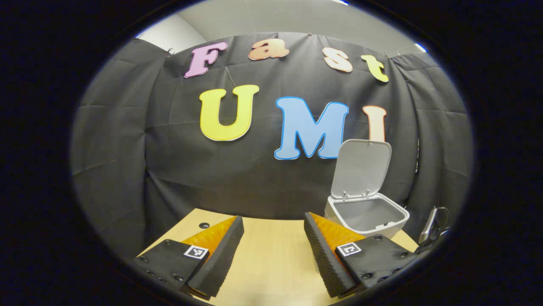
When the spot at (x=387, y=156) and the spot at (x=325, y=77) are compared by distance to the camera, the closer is the spot at (x=387, y=156).
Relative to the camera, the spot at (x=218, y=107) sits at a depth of 61.2 cm.
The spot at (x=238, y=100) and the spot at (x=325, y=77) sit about 49.2 cm from each other.
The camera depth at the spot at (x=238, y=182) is 63.2 cm.
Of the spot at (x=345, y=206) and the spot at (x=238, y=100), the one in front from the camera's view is the spot at (x=345, y=206).
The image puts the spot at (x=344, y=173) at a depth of 35.4 cm.
